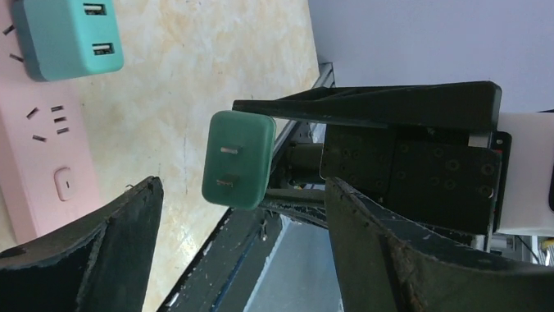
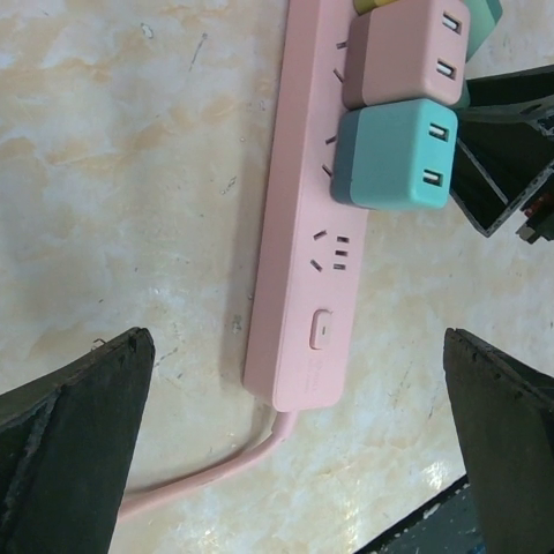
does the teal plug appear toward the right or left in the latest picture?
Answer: Right.
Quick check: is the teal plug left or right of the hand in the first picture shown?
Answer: Left.
